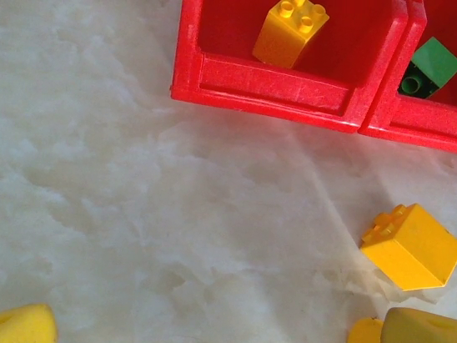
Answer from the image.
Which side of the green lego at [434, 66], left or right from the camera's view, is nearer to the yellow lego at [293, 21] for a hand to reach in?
left
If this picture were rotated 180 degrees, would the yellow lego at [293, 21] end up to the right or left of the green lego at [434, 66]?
right
